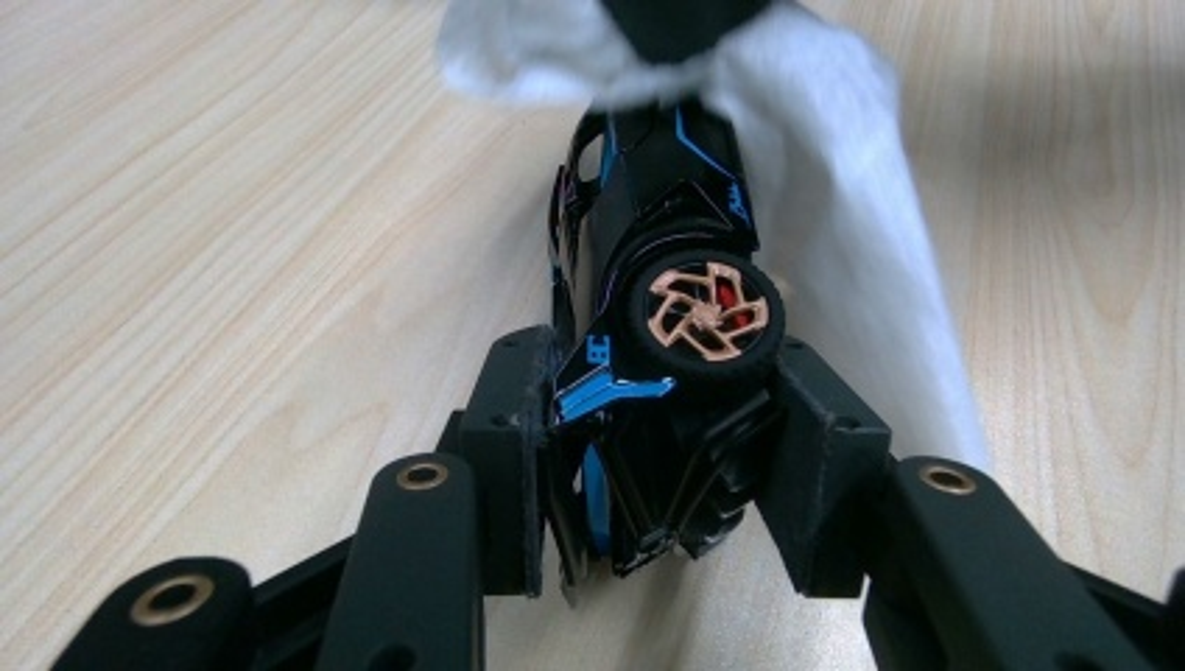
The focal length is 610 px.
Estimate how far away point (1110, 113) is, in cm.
21.1
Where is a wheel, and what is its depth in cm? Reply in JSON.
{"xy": [705, 314], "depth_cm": 7.1}
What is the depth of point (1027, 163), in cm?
19.7
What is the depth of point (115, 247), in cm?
18.3
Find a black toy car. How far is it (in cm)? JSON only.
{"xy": [669, 317], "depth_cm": 7.3}
